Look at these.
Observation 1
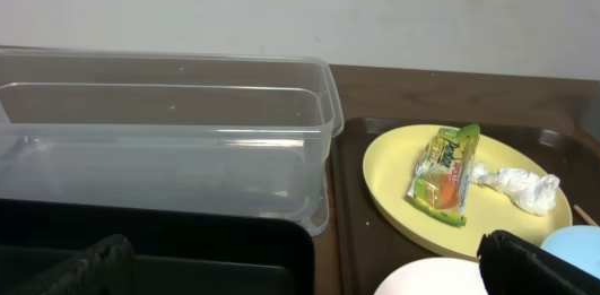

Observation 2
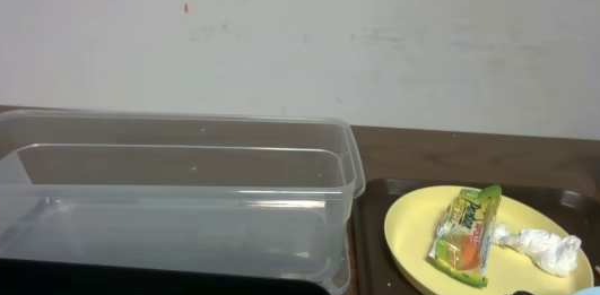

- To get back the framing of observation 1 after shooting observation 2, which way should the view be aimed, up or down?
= down
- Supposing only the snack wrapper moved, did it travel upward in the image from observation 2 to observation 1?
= yes
